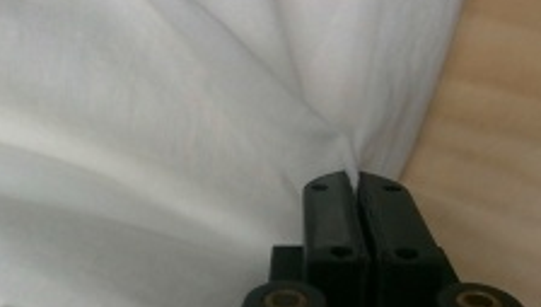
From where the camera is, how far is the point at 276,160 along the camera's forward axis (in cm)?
11.5

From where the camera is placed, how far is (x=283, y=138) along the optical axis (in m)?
0.116

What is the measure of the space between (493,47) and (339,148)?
5.7 cm

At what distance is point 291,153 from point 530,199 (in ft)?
0.208

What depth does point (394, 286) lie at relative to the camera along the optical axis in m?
0.073

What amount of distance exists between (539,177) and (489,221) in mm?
17

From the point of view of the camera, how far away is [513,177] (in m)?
0.131

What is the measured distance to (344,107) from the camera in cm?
11.8

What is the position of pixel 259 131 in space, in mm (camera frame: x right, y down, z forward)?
(-2, -5, 118)

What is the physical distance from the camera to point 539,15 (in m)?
0.142

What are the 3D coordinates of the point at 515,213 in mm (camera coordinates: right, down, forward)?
(62, 15, 128)

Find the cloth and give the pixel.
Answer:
(148,148)

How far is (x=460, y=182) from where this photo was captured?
0.413ft

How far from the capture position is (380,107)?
0.115 meters
